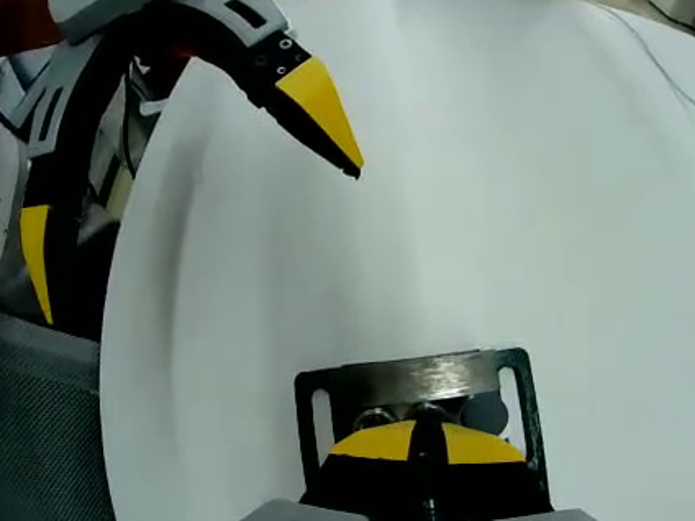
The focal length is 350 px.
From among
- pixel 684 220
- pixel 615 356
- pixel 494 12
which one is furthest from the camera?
pixel 494 12

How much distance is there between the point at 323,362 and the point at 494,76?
0.29m

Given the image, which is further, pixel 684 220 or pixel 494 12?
pixel 494 12

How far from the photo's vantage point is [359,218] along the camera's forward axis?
236 millimetres

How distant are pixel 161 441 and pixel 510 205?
0.30 metres

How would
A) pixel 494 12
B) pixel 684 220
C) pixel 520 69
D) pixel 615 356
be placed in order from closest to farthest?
1. pixel 615 356
2. pixel 684 220
3. pixel 520 69
4. pixel 494 12

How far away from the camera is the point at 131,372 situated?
219 mm

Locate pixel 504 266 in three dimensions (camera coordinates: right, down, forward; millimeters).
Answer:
(100, 4, 207)

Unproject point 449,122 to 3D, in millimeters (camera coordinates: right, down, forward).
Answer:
(80, -115, 261)

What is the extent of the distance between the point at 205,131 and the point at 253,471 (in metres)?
0.29

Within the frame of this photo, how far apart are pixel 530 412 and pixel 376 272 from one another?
0.417 ft

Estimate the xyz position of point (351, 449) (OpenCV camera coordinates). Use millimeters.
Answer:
(-1, 52, 86)

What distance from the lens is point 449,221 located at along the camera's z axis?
8.86 inches

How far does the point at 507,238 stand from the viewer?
0.21m

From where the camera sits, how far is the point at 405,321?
20.4 cm

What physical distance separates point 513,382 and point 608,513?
12.1 cm

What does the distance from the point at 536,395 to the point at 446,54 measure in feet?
1.05

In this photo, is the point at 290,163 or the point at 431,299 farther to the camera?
the point at 290,163

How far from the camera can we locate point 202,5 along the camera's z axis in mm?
109

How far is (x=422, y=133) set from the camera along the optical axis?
0.851 ft

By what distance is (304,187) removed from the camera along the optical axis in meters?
0.25

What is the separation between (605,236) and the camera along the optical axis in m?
0.20

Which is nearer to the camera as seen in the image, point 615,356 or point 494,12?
point 615,356
